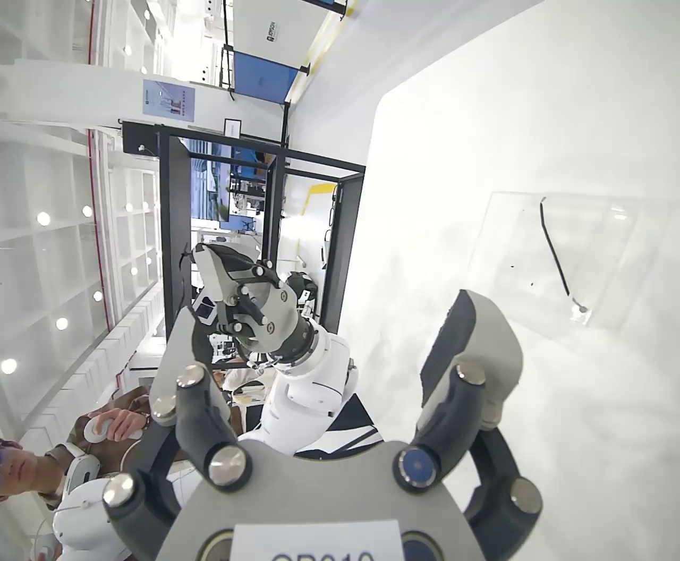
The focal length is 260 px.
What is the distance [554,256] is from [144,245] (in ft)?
19.84

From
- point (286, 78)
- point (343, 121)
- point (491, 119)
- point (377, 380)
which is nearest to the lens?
point (491, 119)

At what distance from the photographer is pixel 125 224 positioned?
174.20 inches

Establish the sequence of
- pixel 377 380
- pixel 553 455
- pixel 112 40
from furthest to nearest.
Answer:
pixel 112 40, pixel 377 380, pixel 553 455

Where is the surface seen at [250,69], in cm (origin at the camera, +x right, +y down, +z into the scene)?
(-90.4, -225.1, 266.9)

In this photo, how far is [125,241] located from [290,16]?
14.609ft

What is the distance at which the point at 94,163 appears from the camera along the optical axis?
354.5 centimetres

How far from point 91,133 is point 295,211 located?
319.5 centimetres

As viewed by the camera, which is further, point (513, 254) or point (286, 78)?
point (286, 78)

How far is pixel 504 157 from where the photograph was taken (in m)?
0.25

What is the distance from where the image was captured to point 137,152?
2990 millimetres

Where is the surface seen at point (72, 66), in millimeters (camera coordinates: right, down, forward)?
(-2853, -2311, 2436)

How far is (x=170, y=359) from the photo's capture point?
0.09 metres

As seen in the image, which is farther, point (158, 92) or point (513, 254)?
point (158, 92)

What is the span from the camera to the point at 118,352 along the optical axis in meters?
3.96

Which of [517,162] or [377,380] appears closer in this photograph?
[517,162]

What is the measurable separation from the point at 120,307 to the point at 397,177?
5563mm

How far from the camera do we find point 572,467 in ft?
0.60

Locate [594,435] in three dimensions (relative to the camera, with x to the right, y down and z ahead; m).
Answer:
(0.193, 0.117, 0.172)

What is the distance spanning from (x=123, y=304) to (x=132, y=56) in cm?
401.1

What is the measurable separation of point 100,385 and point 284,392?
4785mm

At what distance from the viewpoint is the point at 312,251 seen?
268.2 centimetres

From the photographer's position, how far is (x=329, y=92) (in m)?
2.49
